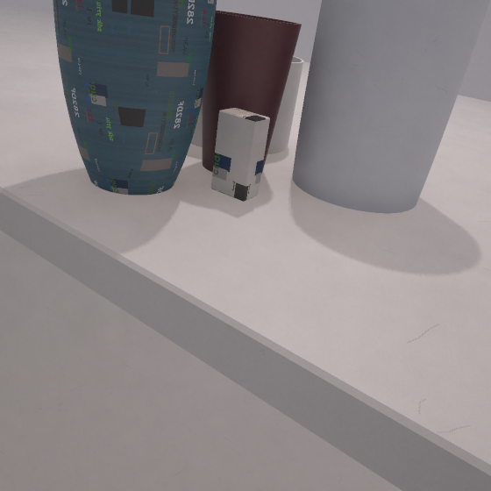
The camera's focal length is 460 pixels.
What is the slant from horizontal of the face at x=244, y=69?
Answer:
~85°
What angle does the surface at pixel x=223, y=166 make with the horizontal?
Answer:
~90°
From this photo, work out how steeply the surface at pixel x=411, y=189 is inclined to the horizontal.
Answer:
~87°
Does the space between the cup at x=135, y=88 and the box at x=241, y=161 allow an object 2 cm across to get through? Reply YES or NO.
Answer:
NO
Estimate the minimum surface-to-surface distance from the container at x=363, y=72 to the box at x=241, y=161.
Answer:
~4 cm
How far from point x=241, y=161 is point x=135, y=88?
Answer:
~8 cm
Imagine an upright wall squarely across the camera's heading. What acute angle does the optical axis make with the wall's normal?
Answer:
~28°
